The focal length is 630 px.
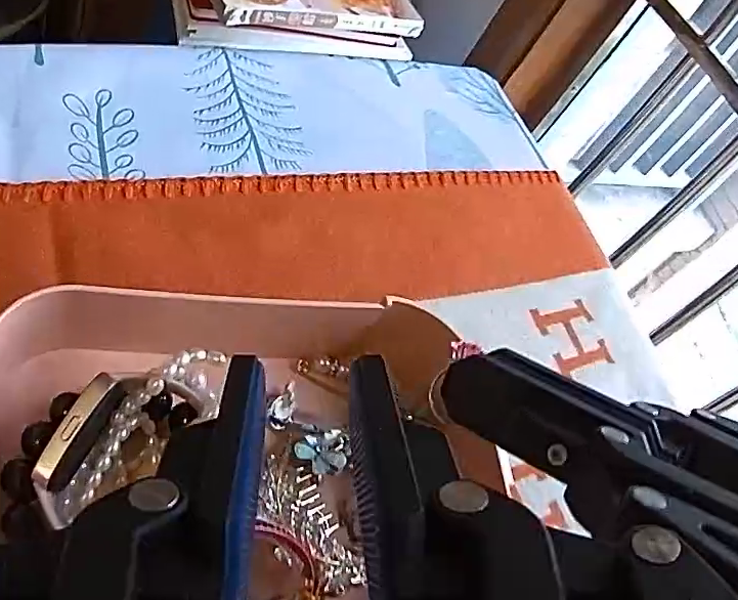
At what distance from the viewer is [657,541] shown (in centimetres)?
7.4

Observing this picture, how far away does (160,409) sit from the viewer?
0.625 feet

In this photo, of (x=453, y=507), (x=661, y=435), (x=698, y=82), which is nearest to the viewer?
(x=453, y=507)

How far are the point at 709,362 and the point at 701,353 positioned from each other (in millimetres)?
16

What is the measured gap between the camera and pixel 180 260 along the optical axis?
0.859 feet

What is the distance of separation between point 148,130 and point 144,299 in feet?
0.43

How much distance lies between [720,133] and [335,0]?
46.6 cm

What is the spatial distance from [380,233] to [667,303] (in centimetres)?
55.2

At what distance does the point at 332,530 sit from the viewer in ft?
0.71

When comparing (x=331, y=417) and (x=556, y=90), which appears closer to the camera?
(x=331, y=417)

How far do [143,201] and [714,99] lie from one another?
2.143 feet

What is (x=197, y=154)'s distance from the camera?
0.30 metres

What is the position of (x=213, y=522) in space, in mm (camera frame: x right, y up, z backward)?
(-19, -29, -76)

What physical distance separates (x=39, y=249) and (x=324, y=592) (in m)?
0.17

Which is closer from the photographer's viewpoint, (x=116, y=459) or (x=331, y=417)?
(x=116, y=459)

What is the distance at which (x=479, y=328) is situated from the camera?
0.32m

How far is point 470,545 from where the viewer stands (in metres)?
0.08

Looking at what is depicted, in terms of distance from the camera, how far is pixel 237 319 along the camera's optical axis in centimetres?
22.2

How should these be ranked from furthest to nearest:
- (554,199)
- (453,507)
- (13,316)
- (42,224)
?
(554,199), (42,224), (13,316), (453,507)

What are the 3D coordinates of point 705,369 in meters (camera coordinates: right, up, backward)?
(0.405, -0.093, -0.678)

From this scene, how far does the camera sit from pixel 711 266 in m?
0.67

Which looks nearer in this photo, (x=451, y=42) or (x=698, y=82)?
(x=698, y=82)

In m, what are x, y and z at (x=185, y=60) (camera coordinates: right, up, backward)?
(-0.102, 0.134, -0.325)
